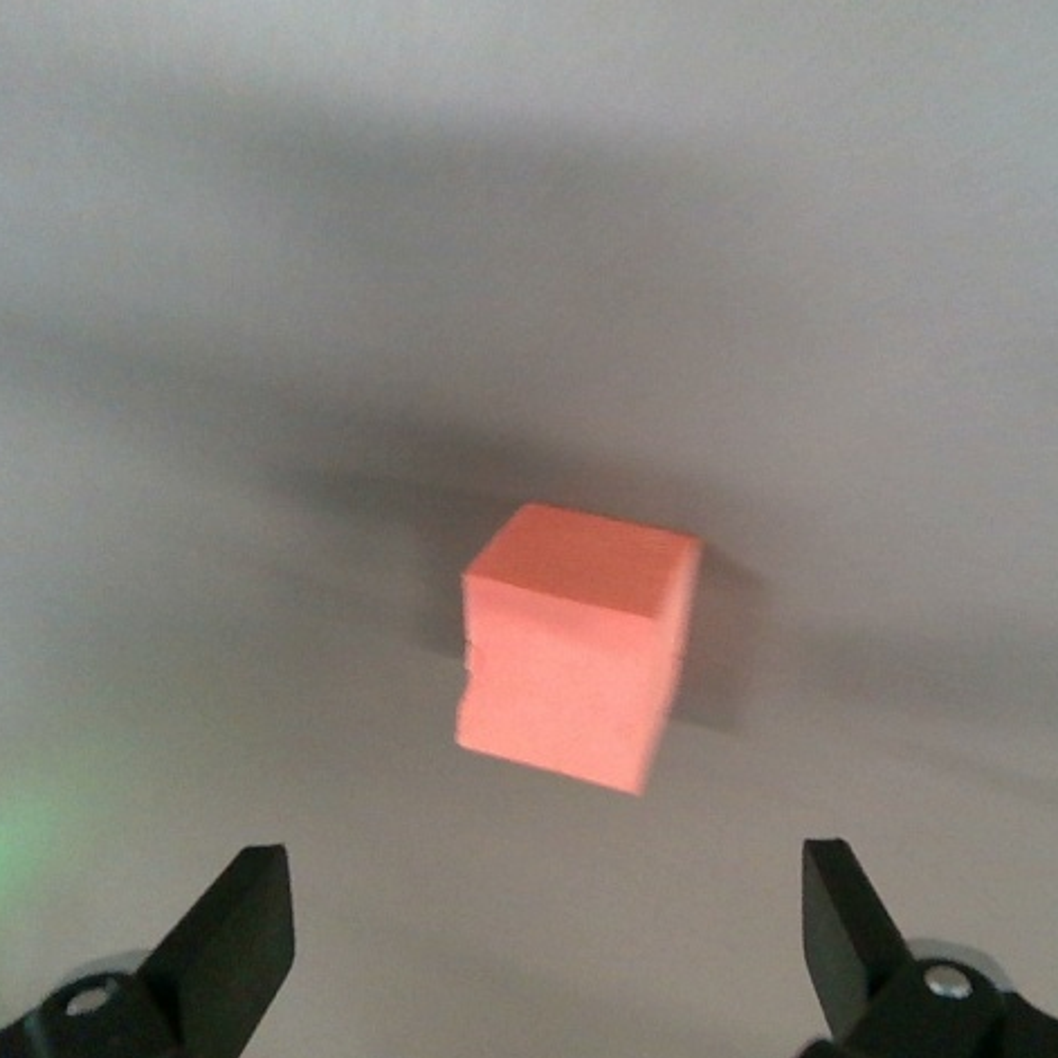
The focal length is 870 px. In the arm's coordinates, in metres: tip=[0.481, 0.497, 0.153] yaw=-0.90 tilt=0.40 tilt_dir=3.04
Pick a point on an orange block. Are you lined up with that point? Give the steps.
Orange block: at (578, 600)
Where the gripper would land: (653, 630)
Offset right in the picture ≈ -0.021 m
Offset up in the picture ≈ 0.007 m
Picture right, in the arm's axes = (cos(yaw), sin(yaw)) = (cos(-0.90), sin(-0.90)) = (0.622, -0.783)
Picture up, in the arm's axes = (-sin(yaw), cos(yaw)) = (0.783, 0.622)
Move = offset right × picture right + offset up × picture up = -0.021 × (0.622, -0.783) + 0.007 × (0.783, 0.622) = (-0.008, 0.021) m
Goal = tip + move = (0.481, 0.497) + (-0.008, 0.021) = (0.473, 0.518) m
Length of the move = √((-0.008)² + 0.021²) = 0.022 m
Lined up (within 0.02 m)? 0.022 ≥ 0.02, so no
